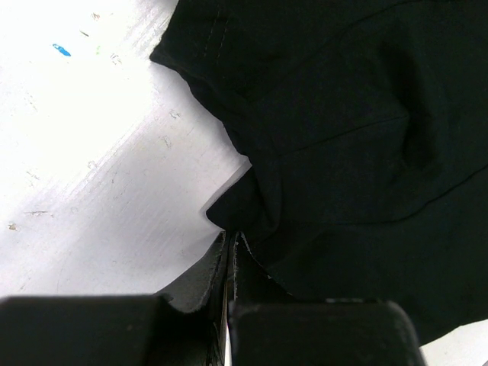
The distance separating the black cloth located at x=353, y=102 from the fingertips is 8.7 cm.
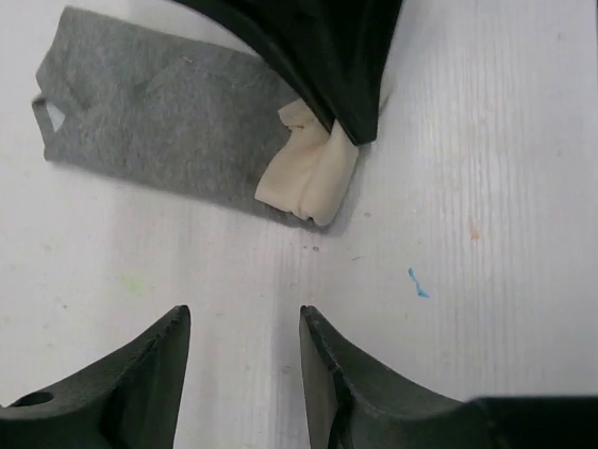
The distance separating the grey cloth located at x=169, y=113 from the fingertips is 15.5 cm.
